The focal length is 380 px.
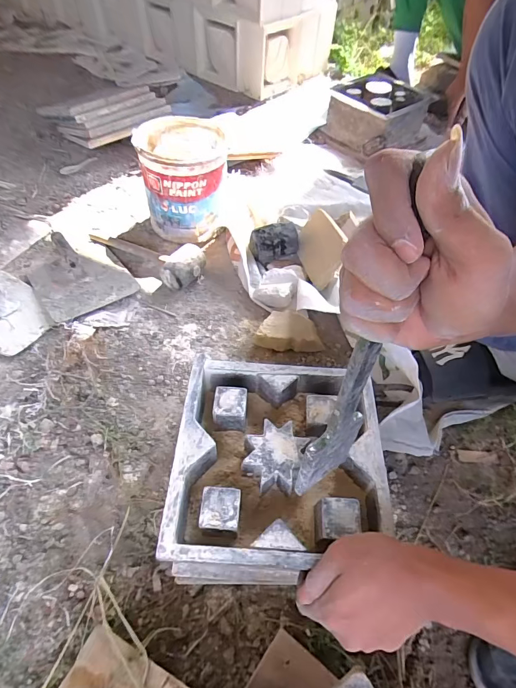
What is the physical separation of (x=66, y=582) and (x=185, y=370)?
31.9cm

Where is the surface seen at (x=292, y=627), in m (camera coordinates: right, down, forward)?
(0.038, 0.314, 0.418)

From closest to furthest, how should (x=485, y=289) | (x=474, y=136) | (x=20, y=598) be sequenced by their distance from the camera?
(x=485, y=289), (x=20, y=598), (x=474, y=136)

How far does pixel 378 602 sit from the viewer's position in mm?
312

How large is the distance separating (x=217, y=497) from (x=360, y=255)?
295 millimetres

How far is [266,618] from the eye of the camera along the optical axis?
426 mm

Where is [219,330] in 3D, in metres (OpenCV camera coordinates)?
(-0.071, -0.025, 0.690)

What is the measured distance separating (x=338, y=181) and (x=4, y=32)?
1.54 m

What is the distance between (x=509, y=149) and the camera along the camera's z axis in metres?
0.43

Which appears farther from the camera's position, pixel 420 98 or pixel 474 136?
pixel 420 98

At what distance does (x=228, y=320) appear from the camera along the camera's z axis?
0.71m

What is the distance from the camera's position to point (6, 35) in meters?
1.48

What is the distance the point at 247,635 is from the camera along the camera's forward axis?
42.0cm

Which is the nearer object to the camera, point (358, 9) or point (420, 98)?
point (420, 98)

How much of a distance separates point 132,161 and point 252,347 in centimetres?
68.9

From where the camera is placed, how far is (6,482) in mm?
510

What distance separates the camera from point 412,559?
0.32m

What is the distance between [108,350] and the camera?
0.65 meters

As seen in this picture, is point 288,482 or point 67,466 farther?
point 67,466

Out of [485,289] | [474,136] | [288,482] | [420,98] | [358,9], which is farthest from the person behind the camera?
[358,9]

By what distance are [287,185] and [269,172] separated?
0.207 ft

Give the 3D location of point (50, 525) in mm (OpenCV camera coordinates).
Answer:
(-265, 232, 482)

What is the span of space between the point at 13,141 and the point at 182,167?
2.330 ft
